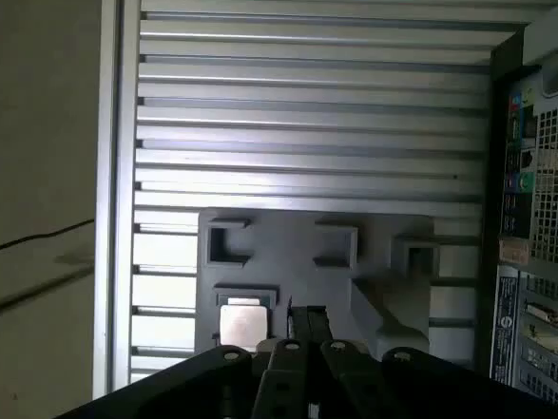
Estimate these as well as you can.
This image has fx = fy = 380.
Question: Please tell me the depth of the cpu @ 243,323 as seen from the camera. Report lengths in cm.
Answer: 33.5

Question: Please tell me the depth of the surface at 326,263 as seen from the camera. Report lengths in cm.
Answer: 32.9

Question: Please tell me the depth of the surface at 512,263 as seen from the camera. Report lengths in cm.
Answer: 31.2

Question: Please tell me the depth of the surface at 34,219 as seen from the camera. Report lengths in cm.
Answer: 117.2

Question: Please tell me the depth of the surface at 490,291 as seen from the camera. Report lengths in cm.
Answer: 33.6

